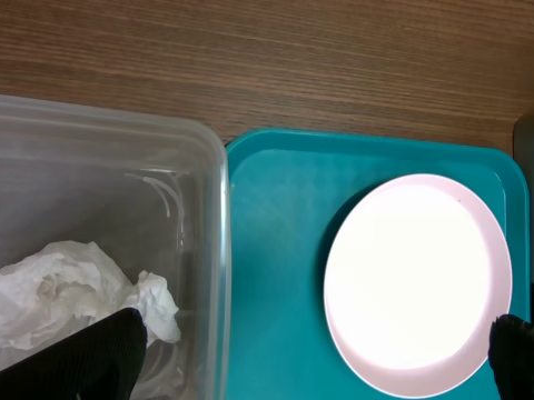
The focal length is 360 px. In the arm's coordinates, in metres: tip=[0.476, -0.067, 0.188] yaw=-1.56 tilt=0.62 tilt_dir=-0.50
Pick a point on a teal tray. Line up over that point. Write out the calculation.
Teal tray: at (304, 173)
Going straight down, the gripper lands at: (232, 262)
Gap right in the image ~ 0.055 m
Gap up in the image ~ 0.071 m
Image right, in the arm's axes = (cos(yaw), sin(yaw)) = (cos(-1.56), sin(-1.56)) = (0.011, -1.000)
Image up, in the arm's axes = (-sin(yaw), cos(yaw)) = (1.000, 0.011)
Move = gap right * image right + gap up * image up = 0.055 * (0.011, -1.000) + 0.071 * (1.000, 0.011) = (0.072, -0.054) m
Target = tip + move = (0.476, -0.067) + (0.072, -0.054) = (0.548, -0.121) m
Length of the move = sqrt(0.072**2 + (-0.054)**2) = 0.090 m
Already lined up (within 0.02 m)? 0.090 >= 0.02, so no
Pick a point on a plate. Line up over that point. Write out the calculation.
Plate: at (418, 278)
Going straight down, the gripper lands at: (232, 262)
Gap right in the image ~ 0.164 m
Gap up in the image ~ -0.017 m
Image right, in the arm's axes = (cos(yaw), sin(yaw)) = (cos(-1.56), sin(-1.56)) = (0.011, -1.000)
Image up, in the arm's axes = (-sin(yaw), cos(yaw)) = (1.000, 0.011)
Move = gap right * image right + gap up * image up = 0.164 * (0.011, -1.000) + (-0.017) * (1.000, 0.011) = (-0.015, -0.164) m
Target = tip + move = (0.476, -0.067) + (-0.015, -0.164) = (0.461, -0.231) m
Length of the move = sqrt((-0.015)**2 + (-0.164)**2) = 0.165 m
Already lined up (within 0.02 m)? 0.165 >= 0.02, so no
